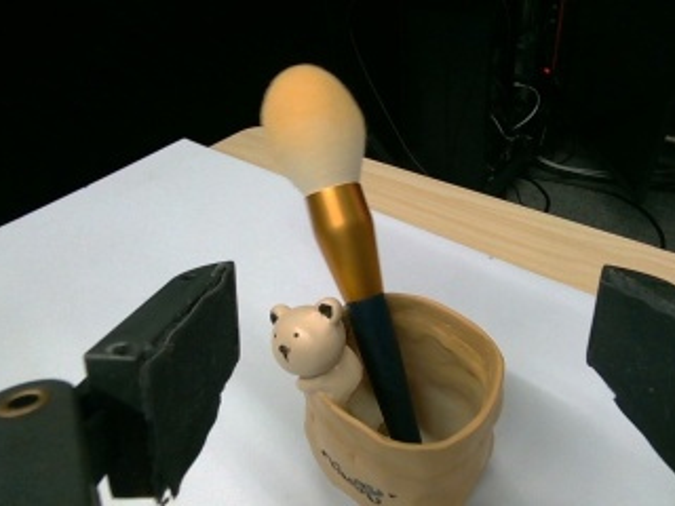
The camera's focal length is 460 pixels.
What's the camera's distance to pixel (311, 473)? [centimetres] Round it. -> 22 centimetres
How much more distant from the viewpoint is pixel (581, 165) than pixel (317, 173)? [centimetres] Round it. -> 138 centimetres
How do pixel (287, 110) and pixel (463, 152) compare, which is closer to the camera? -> Pixel (287, 110)
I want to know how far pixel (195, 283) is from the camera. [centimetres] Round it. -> 8 centimetres
